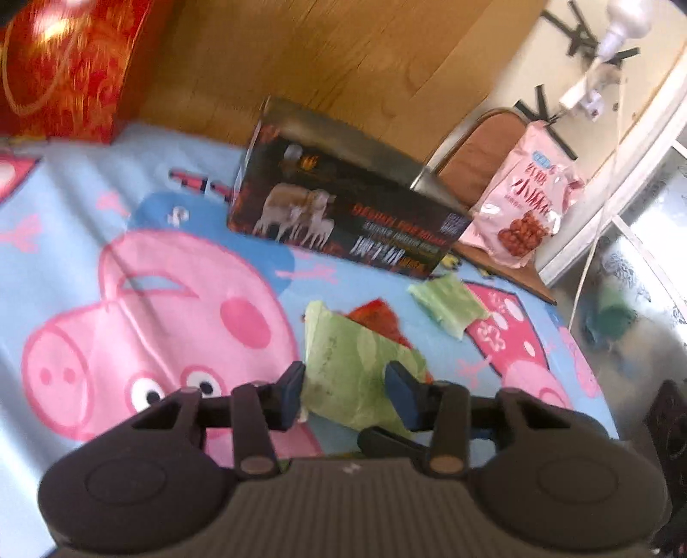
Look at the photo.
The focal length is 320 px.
Could you estimate how far the red packet seen at column 378, row 318 is from the camera in metres?
0.222 meters
How far from the camera would you say the pink snack bag seen at column 524, row 202 is in metres?
0.420 meters
What's the depth to pixel column 174, row 142 in metres?
0.264 meters
Could you estimate how far the crumpled light-green snack packet seen at column 352, row 365 is from the camera in metres?
0.150 meters
Estimate the extra distance from the camera to the brown chair seen at column 477, row 159 compared with pixel column 531, row 154. (in metres)
0.069 meters
Is pixel column 510, row 129 or is the cartoon-pig blanket seen at column 172, row 301 the farther one from the camera?
Pixel column 510, row 129
When you look at this picture and think about how far things are from the camera, which would you say is nearer, pixel column 588, row 460 or pixel column 172, row 56?
Pixel column 588, row 460
Looking at this photo, what's the depth of pixel column 599, row 211 in metres?
0.561 meters
